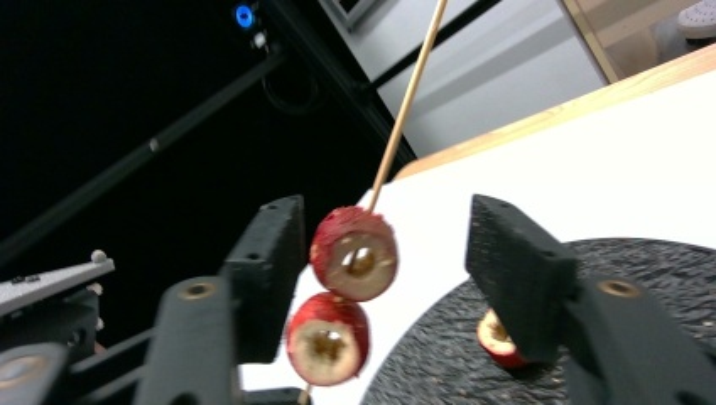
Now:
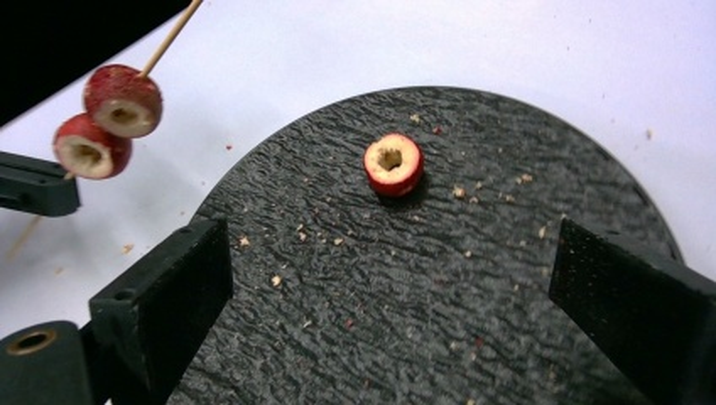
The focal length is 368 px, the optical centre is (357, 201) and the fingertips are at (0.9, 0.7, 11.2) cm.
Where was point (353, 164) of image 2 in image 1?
[472, 349]
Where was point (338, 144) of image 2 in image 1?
[451, 336]
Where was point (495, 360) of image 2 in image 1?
out of view
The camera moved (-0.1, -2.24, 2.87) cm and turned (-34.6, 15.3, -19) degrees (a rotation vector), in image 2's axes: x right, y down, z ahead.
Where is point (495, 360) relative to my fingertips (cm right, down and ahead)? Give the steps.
Same point in image 1: out of view, so can't triangulate
Depth by eye: about 13.1 cm
Right of the camera = (x - centre x) * depth / focal length = (495 - 357) * 13.1 / 368 = 4.9 cm
Down from the camera = (y - centre y) * depth / focal length = (360 - 201) * 13.1 / 368 = 5.7 cm
Offset = (right, down, depth) - fingertips = (4.9, 5.7, 13.1) - (0.9, 0.7, 11.2) = (4.0, 5.0, 1.9) cm
Would the fingertips close on that exact spot? no
